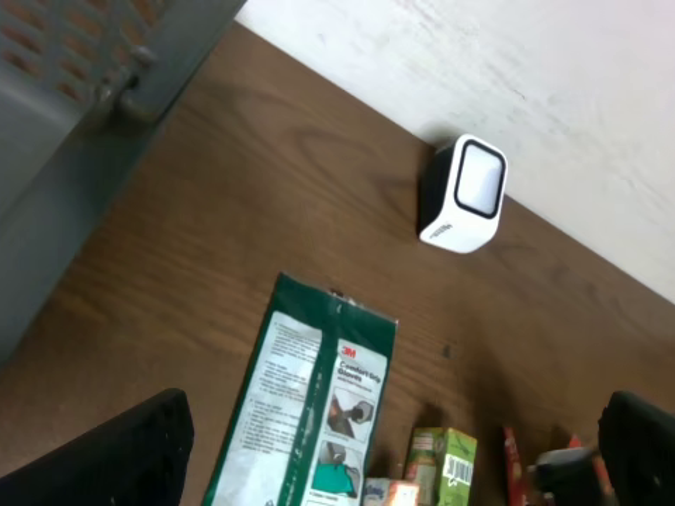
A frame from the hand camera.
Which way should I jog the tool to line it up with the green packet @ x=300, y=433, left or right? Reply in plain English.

That's left.

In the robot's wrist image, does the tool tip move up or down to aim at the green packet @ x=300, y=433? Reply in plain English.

The answer is down.

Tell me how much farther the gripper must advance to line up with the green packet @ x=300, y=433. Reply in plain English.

Still 0.211 m.

